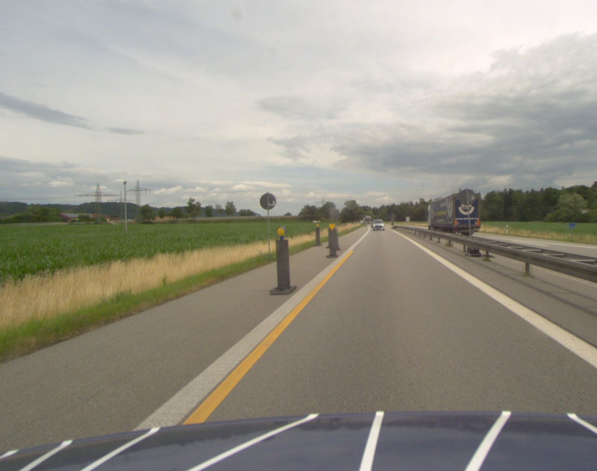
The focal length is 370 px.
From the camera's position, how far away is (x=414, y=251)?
59.4ft

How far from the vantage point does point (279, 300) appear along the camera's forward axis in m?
8.36

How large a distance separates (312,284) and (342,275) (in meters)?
1.68

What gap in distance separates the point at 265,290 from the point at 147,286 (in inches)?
236

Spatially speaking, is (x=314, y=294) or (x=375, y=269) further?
(x=375, y=269)

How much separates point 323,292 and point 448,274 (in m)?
4.03

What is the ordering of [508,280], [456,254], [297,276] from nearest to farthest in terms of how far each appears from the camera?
[508,280] → [297,276] → [456,254]

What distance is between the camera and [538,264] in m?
7.75

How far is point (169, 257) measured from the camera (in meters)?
29.1

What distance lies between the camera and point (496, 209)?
2968 cm

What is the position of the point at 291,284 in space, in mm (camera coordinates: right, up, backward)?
(-65, -1341, -10636)

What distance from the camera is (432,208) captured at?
146 feet

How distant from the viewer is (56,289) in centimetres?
1636

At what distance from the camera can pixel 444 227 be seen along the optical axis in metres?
37.2

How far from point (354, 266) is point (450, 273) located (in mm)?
3929

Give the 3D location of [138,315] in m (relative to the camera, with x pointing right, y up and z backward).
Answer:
(-2.89, -1.51, -8.02)

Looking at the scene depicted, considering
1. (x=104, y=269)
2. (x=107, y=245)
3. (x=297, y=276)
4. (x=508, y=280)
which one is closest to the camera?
(x=508, y=280)

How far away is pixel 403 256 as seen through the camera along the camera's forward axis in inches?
634

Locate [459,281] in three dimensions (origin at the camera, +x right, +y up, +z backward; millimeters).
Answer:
(4230, -1225, -9142)

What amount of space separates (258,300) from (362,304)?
239 cm

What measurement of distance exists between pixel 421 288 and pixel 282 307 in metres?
3.35

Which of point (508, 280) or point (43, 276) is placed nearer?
point (508, 280)

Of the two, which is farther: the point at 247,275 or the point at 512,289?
the point at 247,275
